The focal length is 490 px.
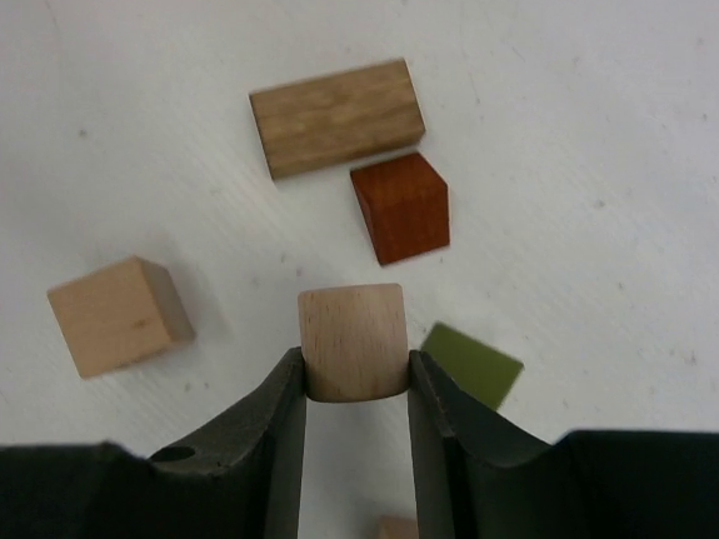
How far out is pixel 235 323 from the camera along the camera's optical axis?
158 millimetres

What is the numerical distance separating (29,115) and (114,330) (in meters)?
0.076

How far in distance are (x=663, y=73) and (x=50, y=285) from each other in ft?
0.731

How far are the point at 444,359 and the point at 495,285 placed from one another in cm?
3.1

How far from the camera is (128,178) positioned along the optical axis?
15.9cm

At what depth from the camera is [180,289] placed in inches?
6.22

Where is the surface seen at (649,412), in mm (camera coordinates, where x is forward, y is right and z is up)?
(168, 102, -50)

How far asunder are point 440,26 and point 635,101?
0.075m

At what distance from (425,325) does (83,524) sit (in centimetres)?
13.7

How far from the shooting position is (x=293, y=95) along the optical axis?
0.534 ft

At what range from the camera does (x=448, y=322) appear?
165mm

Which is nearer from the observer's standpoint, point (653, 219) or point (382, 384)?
point (382, 384)

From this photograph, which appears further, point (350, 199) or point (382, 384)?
point (350, 199)

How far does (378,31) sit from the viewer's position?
17.1 cm

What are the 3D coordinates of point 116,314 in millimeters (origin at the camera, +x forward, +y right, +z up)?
(144, -71, -13)

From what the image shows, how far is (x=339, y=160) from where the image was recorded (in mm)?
165

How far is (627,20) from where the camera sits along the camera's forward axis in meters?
0.179

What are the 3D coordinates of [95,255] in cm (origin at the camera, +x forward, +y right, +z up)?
(15.6, -8.4, 0.4)

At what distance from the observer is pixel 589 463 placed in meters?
0.039

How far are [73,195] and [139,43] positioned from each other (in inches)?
2.14
